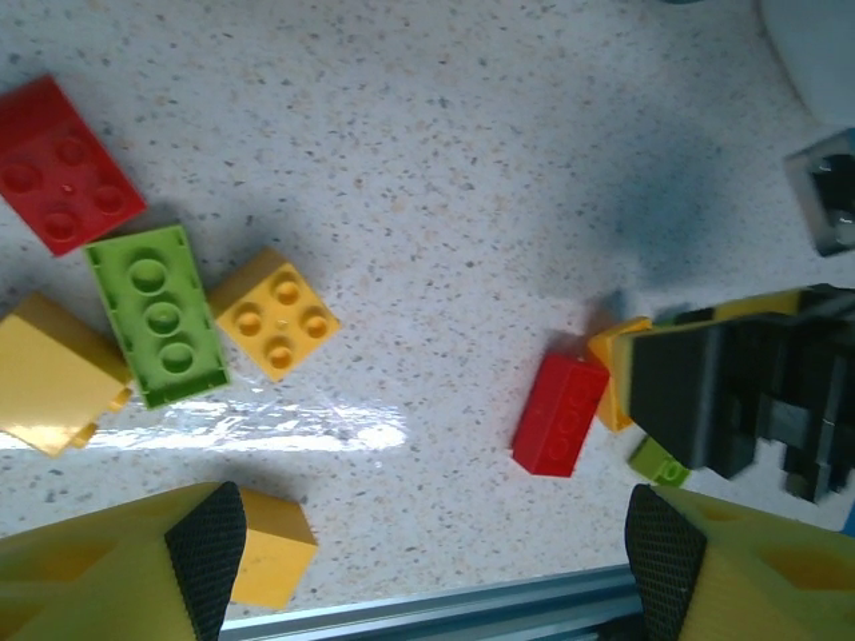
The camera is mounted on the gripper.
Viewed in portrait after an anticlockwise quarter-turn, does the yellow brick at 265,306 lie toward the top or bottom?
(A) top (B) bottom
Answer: (B) bottom
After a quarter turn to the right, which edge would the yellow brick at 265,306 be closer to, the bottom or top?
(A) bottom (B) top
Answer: (B) top
